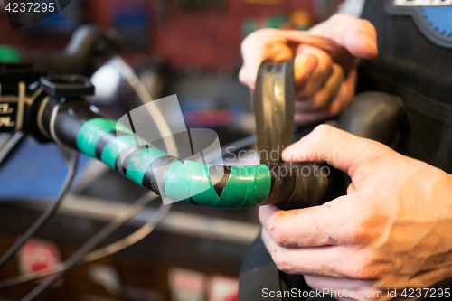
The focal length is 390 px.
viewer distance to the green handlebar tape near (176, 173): 28.2 cm
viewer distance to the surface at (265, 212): 34.8 cm
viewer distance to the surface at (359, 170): 32.7 cm
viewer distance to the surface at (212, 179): 28.1 cm
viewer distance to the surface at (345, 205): 30.8 cm
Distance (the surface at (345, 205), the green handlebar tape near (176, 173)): 13.5 cm
